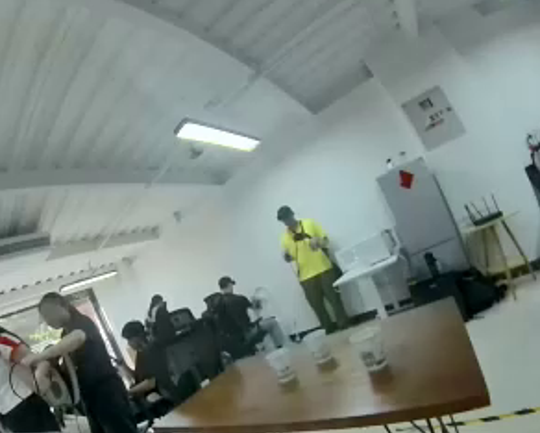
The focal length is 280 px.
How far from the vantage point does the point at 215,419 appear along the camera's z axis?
647mm

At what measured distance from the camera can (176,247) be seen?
5.007 metres

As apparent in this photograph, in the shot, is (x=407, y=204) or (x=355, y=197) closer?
(x=407, y=204)

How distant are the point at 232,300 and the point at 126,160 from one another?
79.72 inches

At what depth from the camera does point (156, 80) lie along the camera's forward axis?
2277mm

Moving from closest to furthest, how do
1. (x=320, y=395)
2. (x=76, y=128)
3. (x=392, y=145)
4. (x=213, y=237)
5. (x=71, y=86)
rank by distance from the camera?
(x=320, y=395)
(x=71, y=86)
(x=76, y=128)
(x=392, y=145)
(x=213, y=237)

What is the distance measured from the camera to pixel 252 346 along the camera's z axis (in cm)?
313.0

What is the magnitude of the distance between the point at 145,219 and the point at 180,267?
110.0 centimetres

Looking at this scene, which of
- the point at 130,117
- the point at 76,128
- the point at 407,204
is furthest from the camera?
the point at 407,204

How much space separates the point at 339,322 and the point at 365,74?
313.4 centimetres

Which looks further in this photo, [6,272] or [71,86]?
[6,272]

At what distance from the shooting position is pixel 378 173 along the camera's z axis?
3.446 meters

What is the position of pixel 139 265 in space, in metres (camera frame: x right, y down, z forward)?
(-2.720, 0.919, 5.424)

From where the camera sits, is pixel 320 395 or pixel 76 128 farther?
pixel 76 128

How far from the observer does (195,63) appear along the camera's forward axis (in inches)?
92.49

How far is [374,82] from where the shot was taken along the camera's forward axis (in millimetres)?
3488

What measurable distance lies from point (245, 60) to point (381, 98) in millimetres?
1737

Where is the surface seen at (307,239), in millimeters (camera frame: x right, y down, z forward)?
(453, 263, 3384)

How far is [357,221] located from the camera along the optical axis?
11.639 feet

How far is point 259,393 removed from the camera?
738mm

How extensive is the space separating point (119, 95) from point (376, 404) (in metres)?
2.637

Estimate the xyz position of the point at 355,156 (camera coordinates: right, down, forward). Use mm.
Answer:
(1054, -764, 3584)

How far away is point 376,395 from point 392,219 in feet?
10.299
